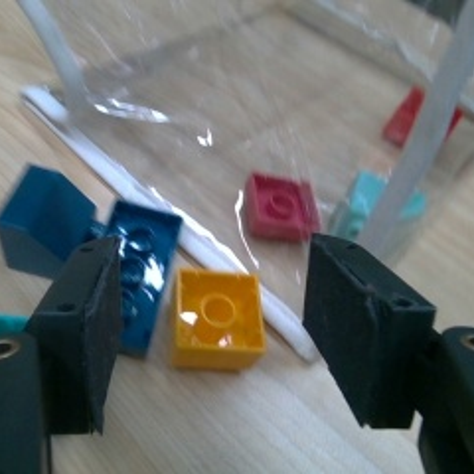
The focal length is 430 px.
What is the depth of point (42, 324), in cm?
6.9
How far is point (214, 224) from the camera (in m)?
0.206
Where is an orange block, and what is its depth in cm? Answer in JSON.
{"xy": [218, 322], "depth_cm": 16.0}
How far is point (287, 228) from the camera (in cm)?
19.5
